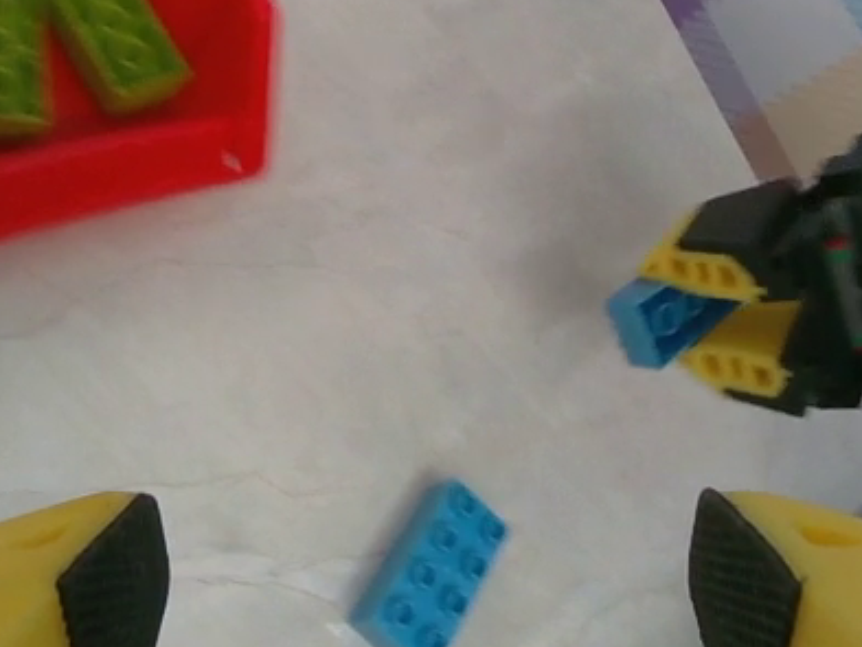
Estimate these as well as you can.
Q1. If this photo were turned upside down, would the blue block at (674, 316) show up to the right or left of the flat blue lego at (431, 573)?
[1] right
[2] left
A1. [2] left

Q2. Would denying that the blue block at (674, 316) is to the right of the flat blue lego at (431, 573) be a mistake?
[1] no
[2] yes
A2. [2] yes

